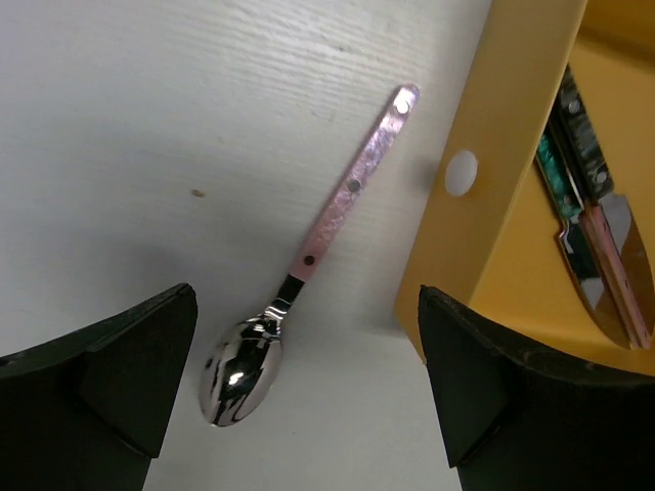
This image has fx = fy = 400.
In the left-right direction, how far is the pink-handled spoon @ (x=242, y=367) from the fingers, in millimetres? left 37 millimetres
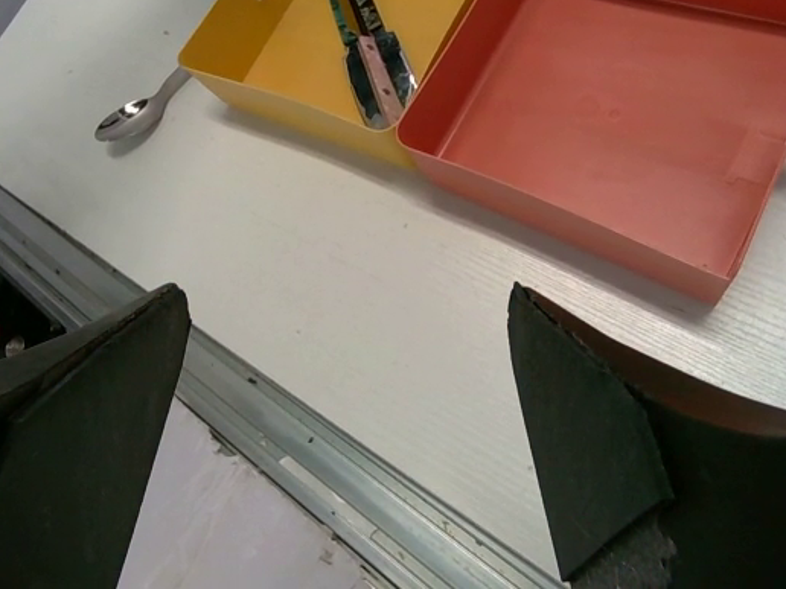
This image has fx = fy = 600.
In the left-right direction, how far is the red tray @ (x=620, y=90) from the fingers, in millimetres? right 164 millimetres
